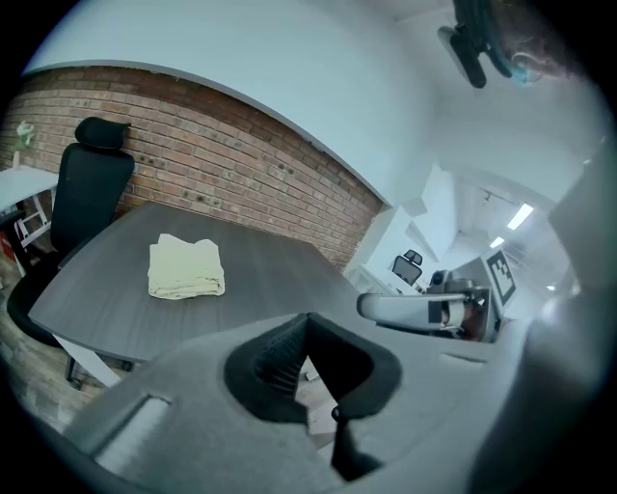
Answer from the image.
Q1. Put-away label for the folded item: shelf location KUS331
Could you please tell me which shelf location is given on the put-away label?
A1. The shelf location given is KUS331.

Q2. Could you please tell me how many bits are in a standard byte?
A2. Eight bits

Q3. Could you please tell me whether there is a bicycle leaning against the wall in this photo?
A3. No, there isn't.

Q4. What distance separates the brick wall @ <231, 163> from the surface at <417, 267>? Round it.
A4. The distance separating the brick wall @ <231, 163> and the surface at <417, 267> is roughly 279 centimeters.

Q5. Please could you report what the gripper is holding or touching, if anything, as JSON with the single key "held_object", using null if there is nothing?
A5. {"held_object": null}

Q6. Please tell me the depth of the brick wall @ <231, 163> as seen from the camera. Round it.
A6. The photo places the brick wall @ <231, 163> at a depth of 72 centimeters.

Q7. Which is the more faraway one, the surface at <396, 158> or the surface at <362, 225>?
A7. Checking the surface at <396, 158> against the surface at <362, 225>, the farther from the camera turns out to be the surface at <362, 225>.

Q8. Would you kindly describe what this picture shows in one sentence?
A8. A wide-angle view from a gripper shows a folded pale yellow cloth on a dark table, with a black office chair beside it and a brick wall behind.

